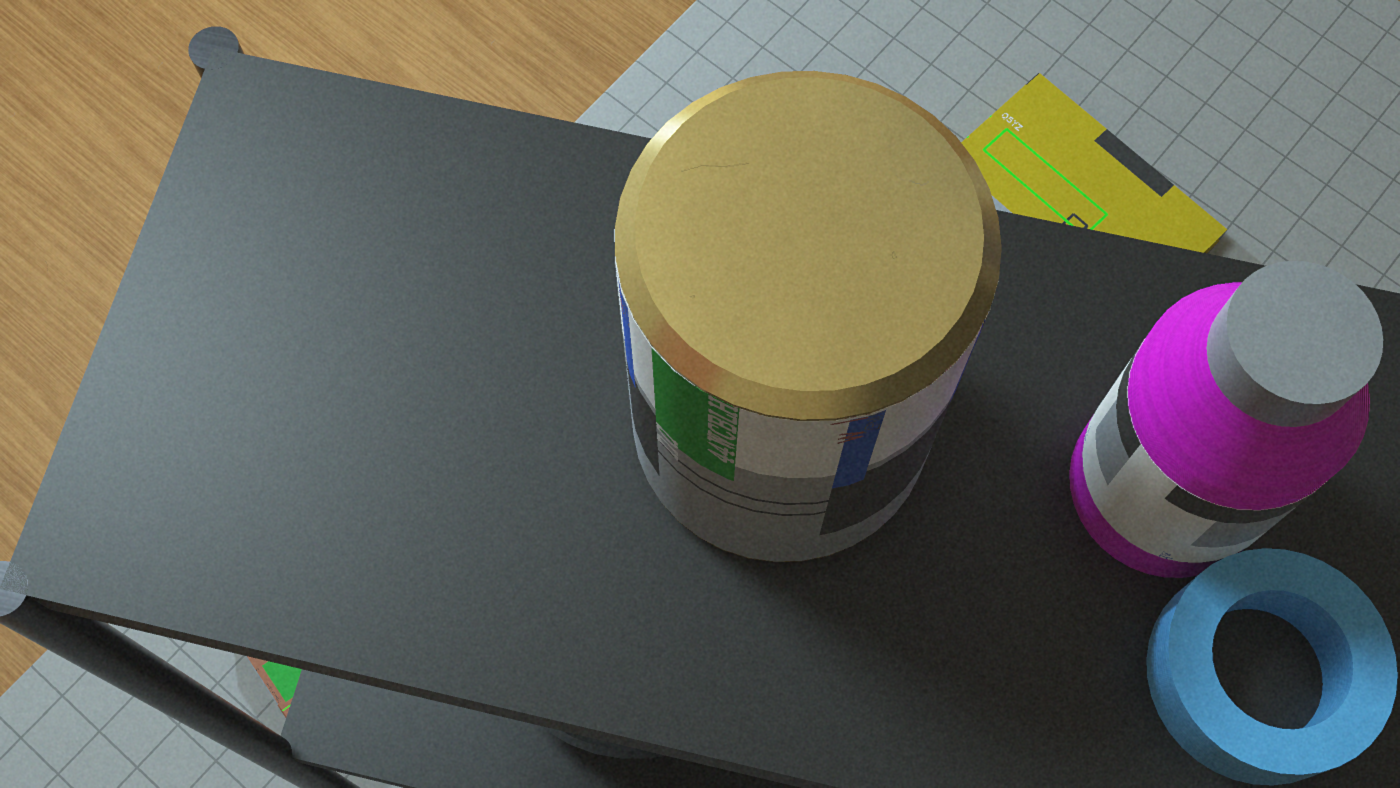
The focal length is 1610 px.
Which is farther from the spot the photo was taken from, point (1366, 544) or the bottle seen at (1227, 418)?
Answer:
Looks like point (1366, 544).
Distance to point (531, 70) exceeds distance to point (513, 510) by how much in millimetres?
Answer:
by 1396 mm
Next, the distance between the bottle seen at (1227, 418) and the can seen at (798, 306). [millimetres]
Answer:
Estimated: 93 mm.
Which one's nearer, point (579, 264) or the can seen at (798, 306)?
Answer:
The can seen at (798, 306), it seems.
